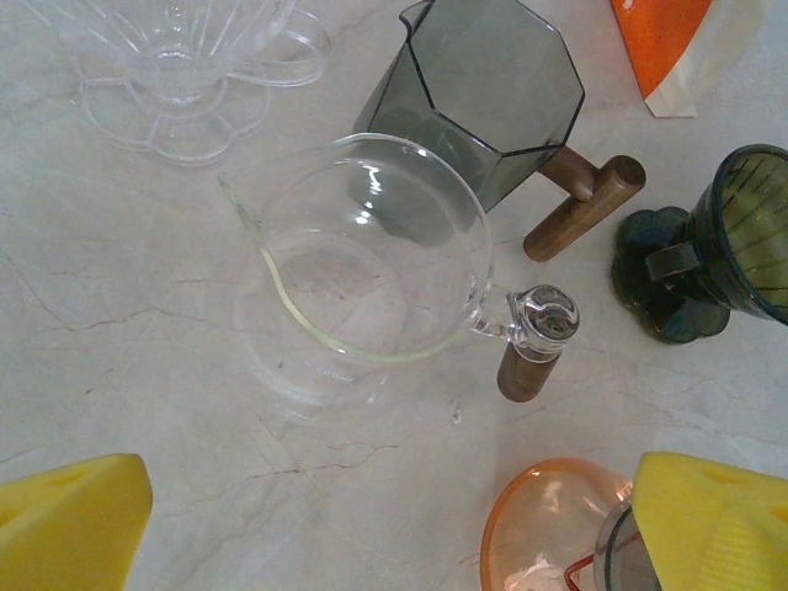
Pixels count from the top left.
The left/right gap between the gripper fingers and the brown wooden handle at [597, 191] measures 9.7 cm to the right.
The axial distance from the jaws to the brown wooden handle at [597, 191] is 15.3 cm.
